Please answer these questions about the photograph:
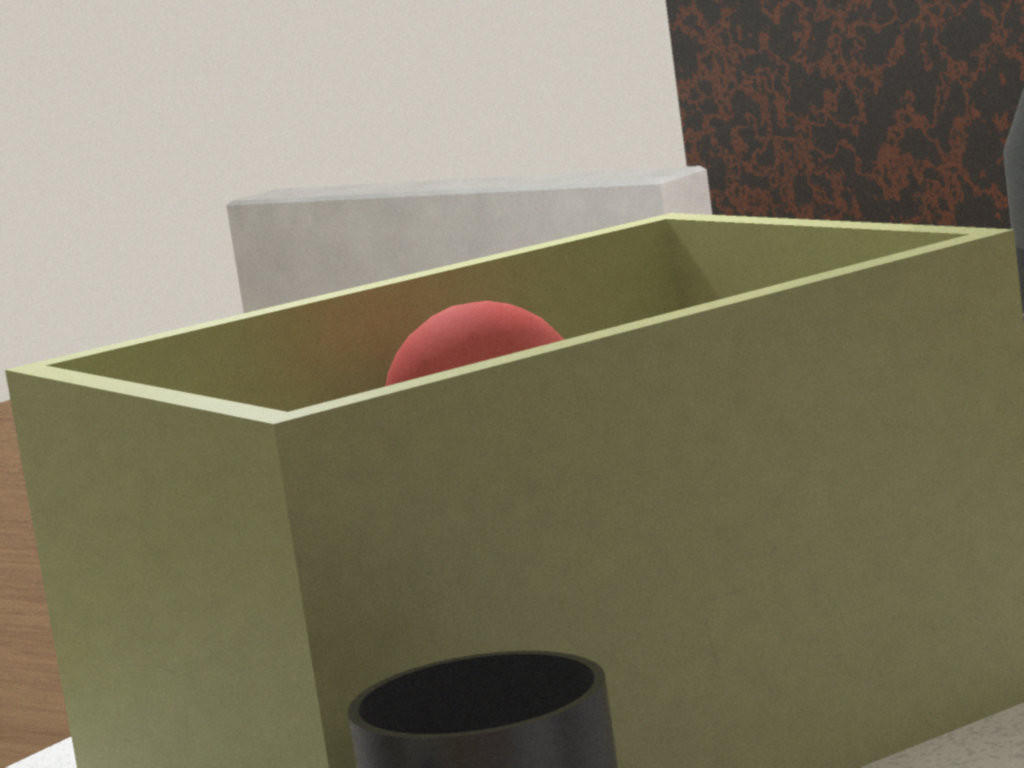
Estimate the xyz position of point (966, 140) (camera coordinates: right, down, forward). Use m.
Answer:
(1.000, -0.536, 5.724)

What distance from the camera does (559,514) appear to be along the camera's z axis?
818 mm

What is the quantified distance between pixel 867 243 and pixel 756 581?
164 mm

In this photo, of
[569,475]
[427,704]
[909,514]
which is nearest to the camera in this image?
[427,704]

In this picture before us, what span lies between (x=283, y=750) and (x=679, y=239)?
0.342 metres

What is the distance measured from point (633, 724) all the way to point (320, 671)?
0.393 feet

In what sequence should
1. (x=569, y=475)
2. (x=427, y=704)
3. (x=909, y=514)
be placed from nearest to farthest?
(x=427, y=704) < (x=569, y=475) < (x=909, y=514)

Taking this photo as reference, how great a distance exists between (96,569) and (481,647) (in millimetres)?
162

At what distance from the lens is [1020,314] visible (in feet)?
3.024

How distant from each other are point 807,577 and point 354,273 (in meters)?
1.729

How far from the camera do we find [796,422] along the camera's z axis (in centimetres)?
86.9

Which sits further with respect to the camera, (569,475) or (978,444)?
(978,444)

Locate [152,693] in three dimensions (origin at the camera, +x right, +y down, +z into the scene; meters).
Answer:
(-0.121, 0.105, 0.878)

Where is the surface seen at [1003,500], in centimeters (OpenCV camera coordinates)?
(17.5, 4.1, 92.5)

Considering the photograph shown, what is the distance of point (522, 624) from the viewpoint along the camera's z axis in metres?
0.814

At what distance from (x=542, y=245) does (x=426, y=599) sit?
0.916ft

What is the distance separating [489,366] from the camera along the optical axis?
800 millimetres

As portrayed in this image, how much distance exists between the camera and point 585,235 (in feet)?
3.453

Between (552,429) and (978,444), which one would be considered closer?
(552,429)

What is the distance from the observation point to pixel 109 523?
2.876 feet

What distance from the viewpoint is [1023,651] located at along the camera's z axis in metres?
0.937

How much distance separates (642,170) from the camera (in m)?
2.422
